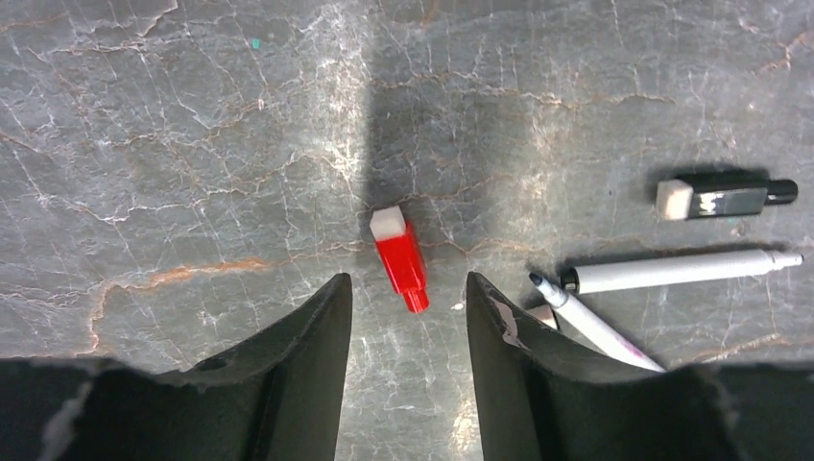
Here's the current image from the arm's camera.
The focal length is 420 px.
Prompt: After turning the image a quarter turn counterclockwise, would the white pen at column 563, row 302 sit below or above the red pen at column 396, row 245?
Response: Above.

Prompt: Scanning the image from left to right, is the white pen at column 563, row 302 passed before the red pen at column 396, row 245?
Response: No.

